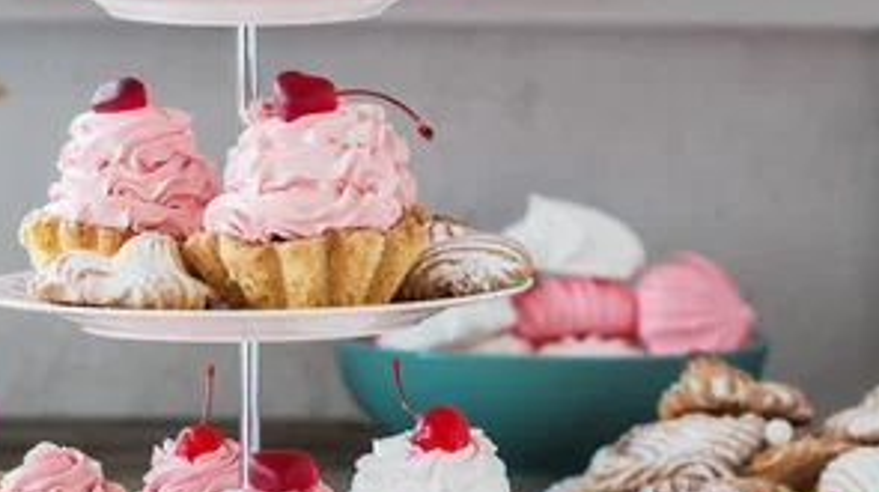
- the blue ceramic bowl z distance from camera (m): 1.88
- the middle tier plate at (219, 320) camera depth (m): 1.51
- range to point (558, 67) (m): 2.09
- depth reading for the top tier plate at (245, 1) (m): 1.54
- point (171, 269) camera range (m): 1.54
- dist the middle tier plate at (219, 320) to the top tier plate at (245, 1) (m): 0.11
